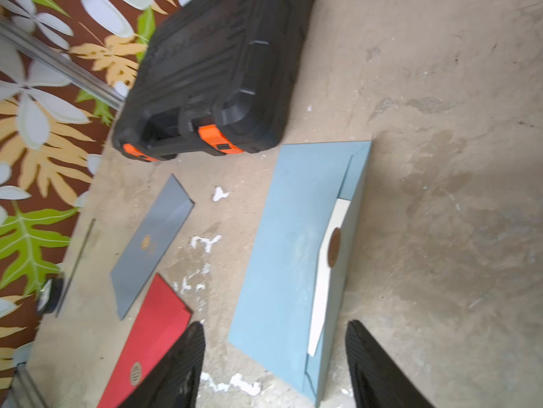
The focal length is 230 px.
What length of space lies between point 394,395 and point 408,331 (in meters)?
0.133

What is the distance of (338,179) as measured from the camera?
231 mm

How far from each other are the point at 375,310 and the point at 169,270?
0.290m

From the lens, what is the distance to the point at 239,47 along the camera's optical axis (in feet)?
0.876

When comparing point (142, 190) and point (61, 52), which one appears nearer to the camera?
point (142, 190)

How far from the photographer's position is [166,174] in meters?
0.436

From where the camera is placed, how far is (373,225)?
0.663ft

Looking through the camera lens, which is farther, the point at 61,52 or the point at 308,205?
the point at 61,52

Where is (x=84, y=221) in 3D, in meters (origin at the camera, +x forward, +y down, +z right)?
(0.608, 0.042, -0.495)

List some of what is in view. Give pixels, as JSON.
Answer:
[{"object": "round brown seal", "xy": [335, 247]}]

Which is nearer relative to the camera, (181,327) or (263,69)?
(263,69)

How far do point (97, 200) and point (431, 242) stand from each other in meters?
0.719

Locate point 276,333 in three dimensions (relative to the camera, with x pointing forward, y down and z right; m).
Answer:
(0.222, 0.116, 0.005)

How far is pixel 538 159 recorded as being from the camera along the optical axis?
15.5 centimetres

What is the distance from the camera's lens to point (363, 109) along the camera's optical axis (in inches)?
9.47

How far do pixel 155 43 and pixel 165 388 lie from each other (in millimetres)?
565

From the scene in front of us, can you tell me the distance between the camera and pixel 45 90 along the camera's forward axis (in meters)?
0.639

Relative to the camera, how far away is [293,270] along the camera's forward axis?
0.230 metres
